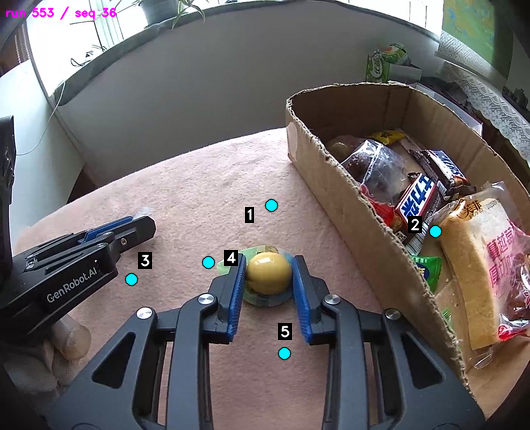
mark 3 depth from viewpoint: 13.4 centimetres
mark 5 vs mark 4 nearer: Mark 5
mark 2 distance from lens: 11.1 centimetres
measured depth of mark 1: 16.1 centimetres
